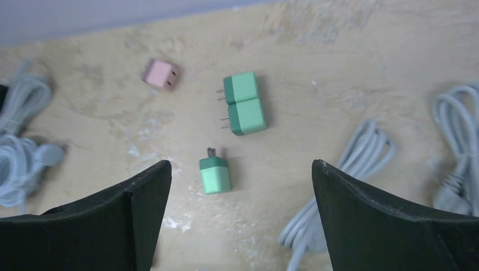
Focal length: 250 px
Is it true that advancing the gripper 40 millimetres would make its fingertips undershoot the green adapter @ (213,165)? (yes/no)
Yes
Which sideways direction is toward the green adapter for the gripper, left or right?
Left
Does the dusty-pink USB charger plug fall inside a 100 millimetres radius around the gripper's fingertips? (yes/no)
No
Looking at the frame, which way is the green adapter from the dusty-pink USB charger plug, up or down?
Down
